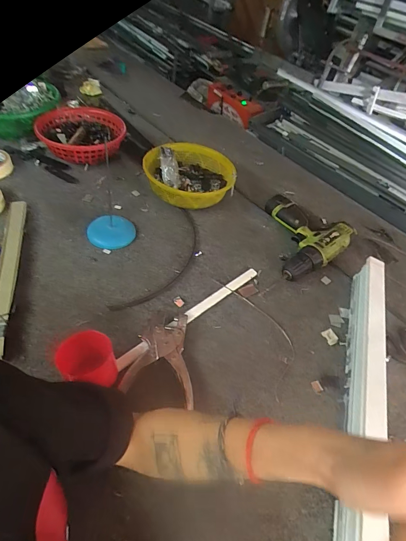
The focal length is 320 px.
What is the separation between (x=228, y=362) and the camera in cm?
47.2

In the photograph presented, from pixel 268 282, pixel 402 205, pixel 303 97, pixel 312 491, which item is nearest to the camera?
pixel 312 491

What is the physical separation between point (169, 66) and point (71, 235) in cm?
182.9

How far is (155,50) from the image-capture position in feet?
6.18

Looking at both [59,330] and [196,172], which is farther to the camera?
[196,172]

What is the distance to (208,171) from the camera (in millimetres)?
744

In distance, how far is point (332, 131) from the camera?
5.191 ft

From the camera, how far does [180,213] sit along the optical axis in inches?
26.19

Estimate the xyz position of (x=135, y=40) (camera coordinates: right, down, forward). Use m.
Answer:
(-0.392, -1.328, 1.866)

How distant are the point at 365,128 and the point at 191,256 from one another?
1.68 metres

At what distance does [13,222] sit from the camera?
55.4cm

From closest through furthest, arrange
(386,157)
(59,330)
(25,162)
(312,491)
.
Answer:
(312,491) → (59,330) → (25,162) → (386,157)

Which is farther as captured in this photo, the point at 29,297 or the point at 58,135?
the point at 58,135

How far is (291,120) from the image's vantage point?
5.593 feet

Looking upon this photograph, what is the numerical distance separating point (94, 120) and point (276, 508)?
0.80m

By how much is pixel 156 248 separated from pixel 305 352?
309mm

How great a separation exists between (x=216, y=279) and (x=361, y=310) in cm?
25.2

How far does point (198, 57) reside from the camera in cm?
178.6

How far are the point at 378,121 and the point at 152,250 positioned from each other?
1.75 m

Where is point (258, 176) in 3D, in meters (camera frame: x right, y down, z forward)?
(0.145, -0.245, 0.840)

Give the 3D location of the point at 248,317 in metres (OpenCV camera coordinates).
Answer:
(0.075, 0.077, 0.529)

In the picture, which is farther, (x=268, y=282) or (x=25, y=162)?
(x=25, y=162)

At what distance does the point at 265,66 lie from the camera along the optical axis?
1.89 m
